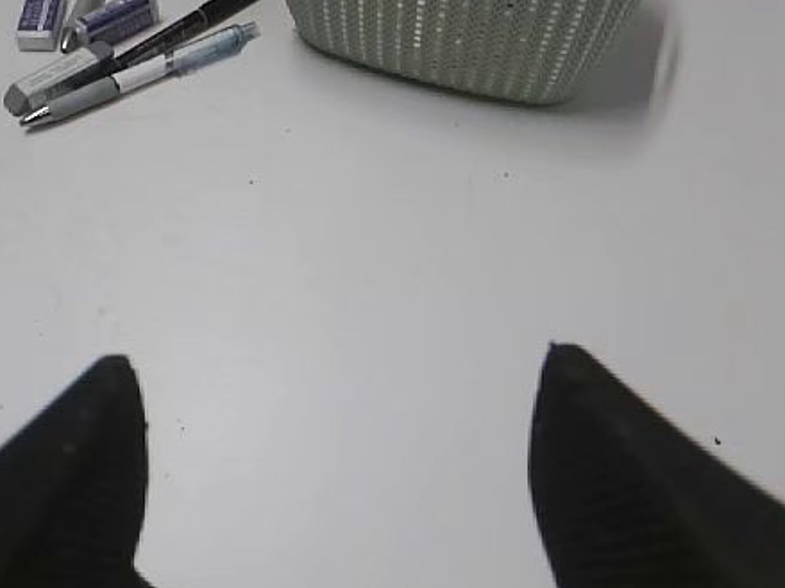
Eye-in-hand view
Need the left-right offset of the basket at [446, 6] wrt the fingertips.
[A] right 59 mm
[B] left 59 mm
A
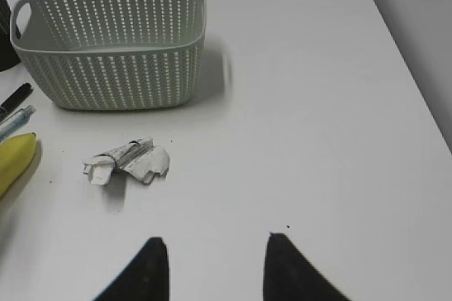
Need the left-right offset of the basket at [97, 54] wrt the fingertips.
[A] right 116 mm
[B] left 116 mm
B
